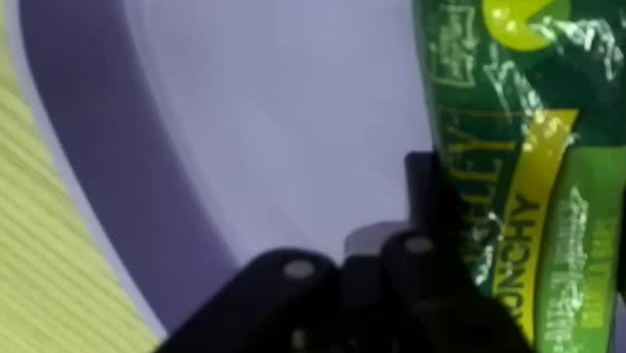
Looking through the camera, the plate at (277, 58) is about 0.206 meters away.
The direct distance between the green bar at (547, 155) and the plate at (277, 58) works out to 0.090 meters.
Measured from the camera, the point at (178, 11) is 0.204 meters away.
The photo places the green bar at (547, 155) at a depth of 0.134 meters.
